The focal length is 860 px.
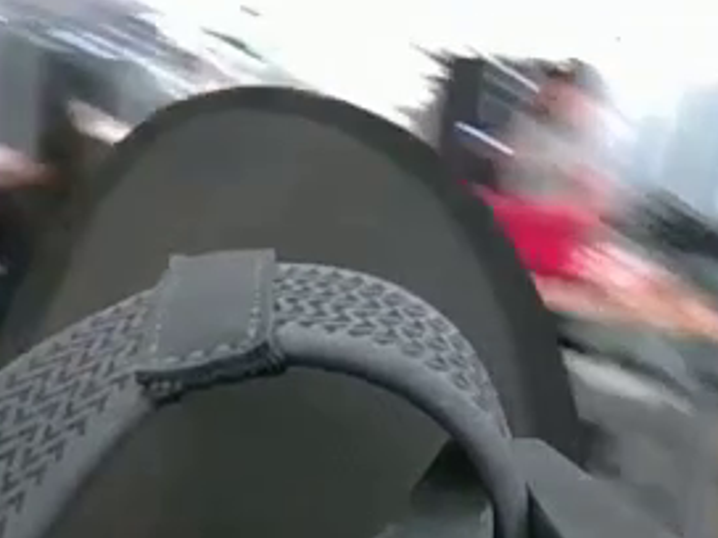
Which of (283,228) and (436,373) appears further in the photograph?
(283,228)

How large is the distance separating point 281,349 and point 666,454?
121.92 inches

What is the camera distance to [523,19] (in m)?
3.560

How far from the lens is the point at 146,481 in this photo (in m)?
0.132

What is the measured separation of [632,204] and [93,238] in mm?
3193

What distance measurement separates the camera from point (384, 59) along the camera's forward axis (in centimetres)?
380.7

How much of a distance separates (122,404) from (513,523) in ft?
0.158

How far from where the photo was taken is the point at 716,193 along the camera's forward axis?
313.6cm

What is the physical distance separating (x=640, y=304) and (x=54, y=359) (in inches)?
105.43

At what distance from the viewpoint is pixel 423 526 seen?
0.076 m

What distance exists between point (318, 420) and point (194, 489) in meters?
0.022

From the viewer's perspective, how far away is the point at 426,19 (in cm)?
371.3

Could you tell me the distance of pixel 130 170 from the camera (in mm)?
196

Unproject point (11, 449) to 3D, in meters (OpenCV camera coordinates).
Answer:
(-0.041, 0.021, 0.101)

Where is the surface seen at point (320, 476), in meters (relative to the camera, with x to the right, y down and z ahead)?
(-0.006, 0.032, 0.132)

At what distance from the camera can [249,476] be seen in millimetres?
133

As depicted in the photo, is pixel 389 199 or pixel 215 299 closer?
pixel 215 299

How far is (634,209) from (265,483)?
127.16 inches

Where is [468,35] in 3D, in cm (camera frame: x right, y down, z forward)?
(46.9, -98.0, 365.2)

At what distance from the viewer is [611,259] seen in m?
2.986
